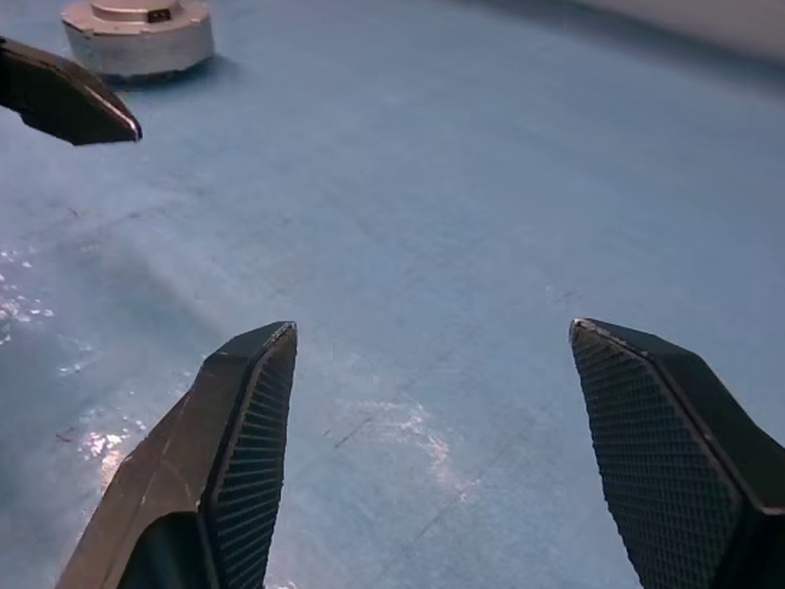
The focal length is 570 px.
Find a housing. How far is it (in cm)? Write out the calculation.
Location: (143, 55)
Edges: (69, 39), (210, 23)
Size in the image = √((210 - 69)² + (39 - 23)²) = 142 px
Physical size ≈ 10.3 cm
Depth = focal length × physical size / size in the image = 570 × 10.3 / 142 = 41.3 cm
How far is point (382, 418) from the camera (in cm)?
21.6
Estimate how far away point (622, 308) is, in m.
0.265
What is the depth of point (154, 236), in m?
0.300
